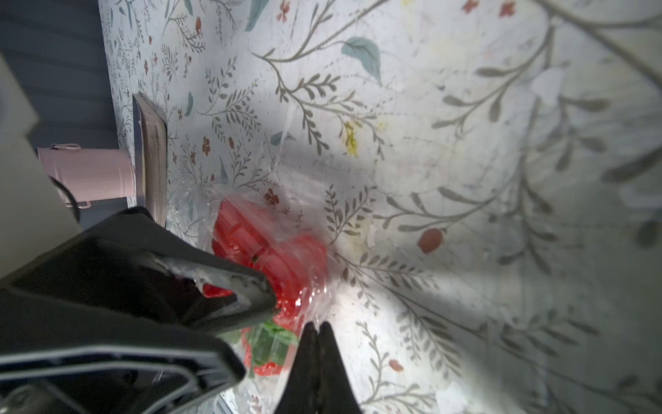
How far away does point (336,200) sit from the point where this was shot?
It's roughly 12.0 centimeters from the lens.

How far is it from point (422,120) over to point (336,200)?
Around 5.3 centimeters.

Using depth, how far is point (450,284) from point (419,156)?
Around 4.7 centimeters.

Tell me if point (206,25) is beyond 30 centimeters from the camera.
No

